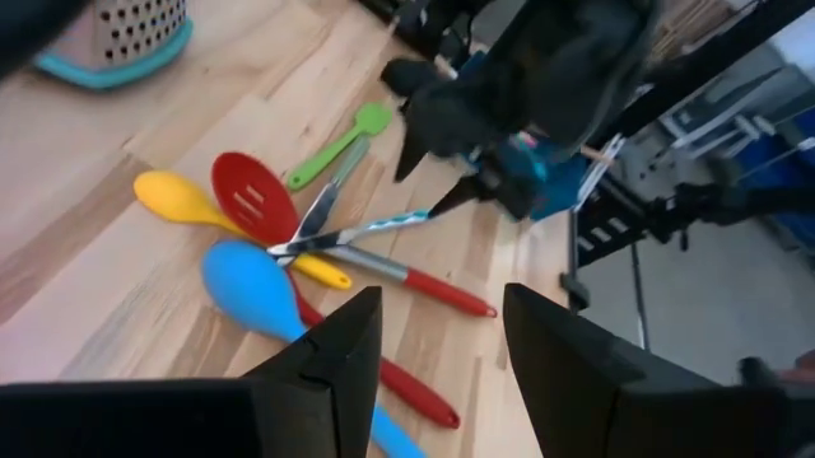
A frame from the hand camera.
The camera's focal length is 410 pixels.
Q: With y growing downward, would a filter keeping objects whose y is greater than the y of the red slotted spoon @ (x=256, y=196) keep the blue spoon @ (x=248, y=286)? Format: JSON
A: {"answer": "yes"}
Q: In OpenGL-style texture coordinates with v = 0 at the bottom of the image, which has the smaller v, the red slotted spoon @ (x=256, y=196) or the blue spoon @ (x=248, y=286)? Format: JSON
A: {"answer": "the blue spoon"}
